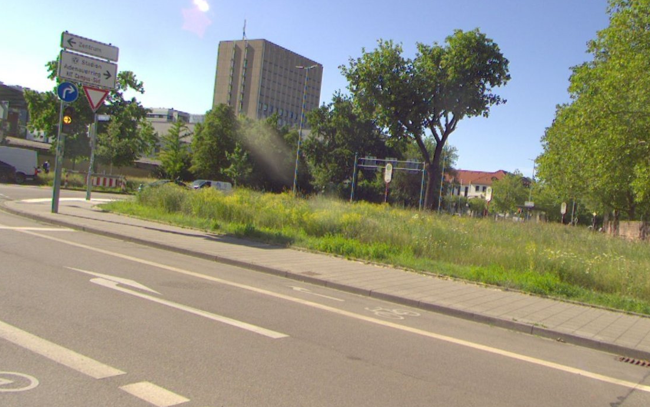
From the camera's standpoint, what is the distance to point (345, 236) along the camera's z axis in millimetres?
16664

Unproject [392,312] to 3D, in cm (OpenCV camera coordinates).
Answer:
(109, 168, 920)

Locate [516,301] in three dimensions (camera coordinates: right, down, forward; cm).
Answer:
(363, 179, 1062)

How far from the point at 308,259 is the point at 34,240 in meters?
5.74

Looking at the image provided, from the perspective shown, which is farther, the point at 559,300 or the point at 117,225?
the point at 117,225

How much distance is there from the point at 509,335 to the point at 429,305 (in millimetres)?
1696

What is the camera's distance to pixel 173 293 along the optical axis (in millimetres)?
8619

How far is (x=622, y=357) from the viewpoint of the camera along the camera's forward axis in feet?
24.9

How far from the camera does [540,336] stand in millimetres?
8441

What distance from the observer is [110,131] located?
53.4 meters

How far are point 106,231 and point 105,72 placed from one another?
594 centimetres

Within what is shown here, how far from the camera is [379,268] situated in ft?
44.1

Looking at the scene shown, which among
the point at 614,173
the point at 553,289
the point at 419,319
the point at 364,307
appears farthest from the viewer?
the point at 614,173

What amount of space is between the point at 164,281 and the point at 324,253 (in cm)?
576

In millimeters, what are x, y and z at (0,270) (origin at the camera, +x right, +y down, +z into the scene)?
(-4568, 927, 8904)

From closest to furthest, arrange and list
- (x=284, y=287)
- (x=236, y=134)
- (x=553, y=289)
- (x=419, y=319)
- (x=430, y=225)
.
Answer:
(x=419, y=319), (x=284, y=287), (x=553, y=289), (x=430, y=225), (x=236, y=134)

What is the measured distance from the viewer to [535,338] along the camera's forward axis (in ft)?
27.1

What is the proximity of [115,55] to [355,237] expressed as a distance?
31.3 ft

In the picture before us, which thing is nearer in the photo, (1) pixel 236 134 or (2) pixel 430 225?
(2) pixel 430 225

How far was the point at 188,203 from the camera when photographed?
20.9 meters

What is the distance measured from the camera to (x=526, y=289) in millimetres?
11627

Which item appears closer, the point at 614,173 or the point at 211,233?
the point at 211,233

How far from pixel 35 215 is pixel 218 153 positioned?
192 feet
